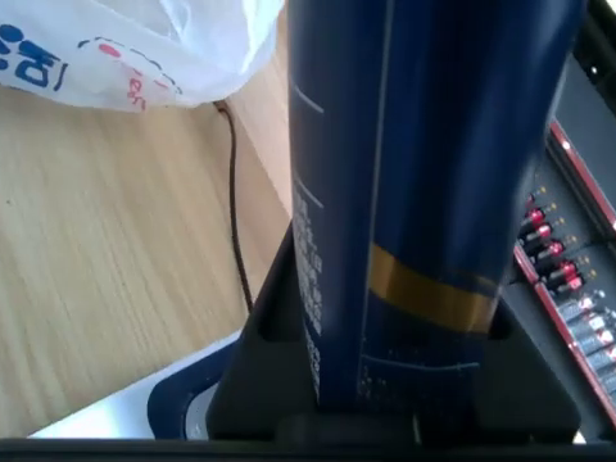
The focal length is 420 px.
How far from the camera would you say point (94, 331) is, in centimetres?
About 18.4 centimetres
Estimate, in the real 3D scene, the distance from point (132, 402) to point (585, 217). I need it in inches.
About 77.6 inches
